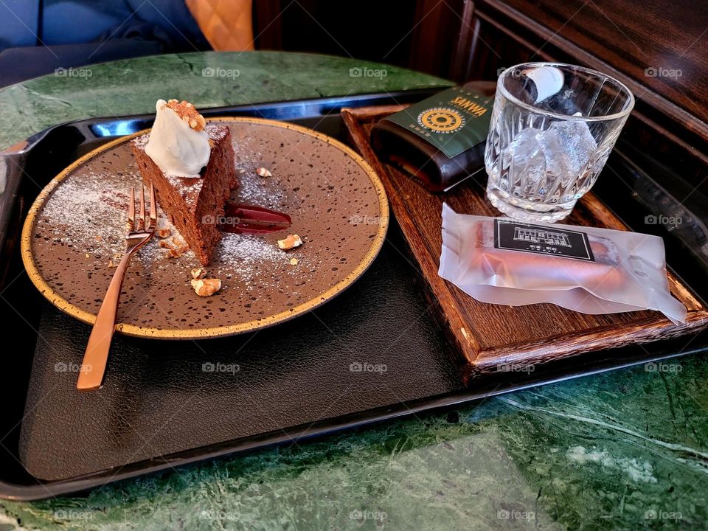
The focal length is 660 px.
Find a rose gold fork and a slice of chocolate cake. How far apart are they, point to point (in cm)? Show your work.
Rose gold fork: pixel (113, 294), depth ≈ 33.4 cm
Slice of chocolate cake: pixel (192, 190), depth ≈ 38.9 cm
Difference across the image ≈ 6.4 cm
Depth difference = 38.9 - 33.4 = 5.5 cm
Total distance = sqrt(difference across the image^2 + depth difference^2) = sqrt(6.4^2 + 5.5^2) = 8.4 cm
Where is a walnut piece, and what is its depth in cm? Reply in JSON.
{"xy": [188, 113], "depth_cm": 40.2}
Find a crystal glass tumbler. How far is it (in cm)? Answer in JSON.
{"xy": [551, 136], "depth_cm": 39.1}
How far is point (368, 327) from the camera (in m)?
0.353
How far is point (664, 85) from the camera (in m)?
0.434
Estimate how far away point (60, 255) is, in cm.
36.0
